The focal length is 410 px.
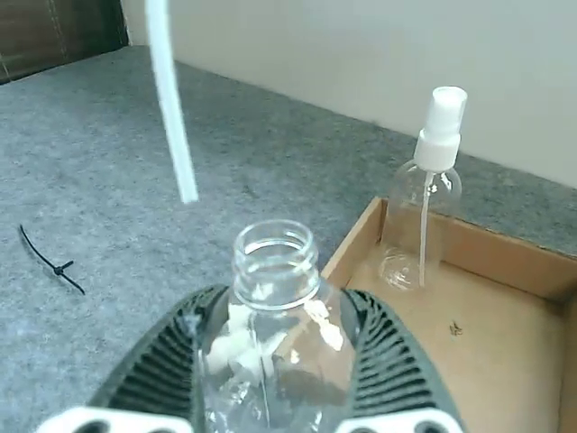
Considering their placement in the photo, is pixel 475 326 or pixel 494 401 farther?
pixel 475 326

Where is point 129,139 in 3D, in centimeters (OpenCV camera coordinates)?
(-18.5, -8.5, 44.6)

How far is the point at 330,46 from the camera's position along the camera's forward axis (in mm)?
472

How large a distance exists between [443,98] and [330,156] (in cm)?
22.4

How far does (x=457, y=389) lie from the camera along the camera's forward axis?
236mm

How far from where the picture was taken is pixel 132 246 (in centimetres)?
32.1

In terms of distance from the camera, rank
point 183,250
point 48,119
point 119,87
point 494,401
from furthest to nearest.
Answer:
point 119,87 > point 48,119 > point 183,250 > point 494,401

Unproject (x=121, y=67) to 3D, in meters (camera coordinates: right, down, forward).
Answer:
(-0.262, -0.222, 0.604)

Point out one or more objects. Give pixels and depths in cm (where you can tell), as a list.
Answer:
- cardboard box (518, 262): 28.1 cm
- open bottle (275, 262)

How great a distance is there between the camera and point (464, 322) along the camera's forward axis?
271 millimetres

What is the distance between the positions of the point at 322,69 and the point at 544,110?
0.244m

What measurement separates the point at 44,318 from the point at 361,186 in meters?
0.276

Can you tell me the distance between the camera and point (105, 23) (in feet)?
2.124

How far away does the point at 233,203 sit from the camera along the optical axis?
36.4 cm

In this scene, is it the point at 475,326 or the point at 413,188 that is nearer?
the point at 413,188

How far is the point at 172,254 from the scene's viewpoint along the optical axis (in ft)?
1.031

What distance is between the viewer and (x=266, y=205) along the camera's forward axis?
0.363 meters

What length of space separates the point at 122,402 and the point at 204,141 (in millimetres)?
396
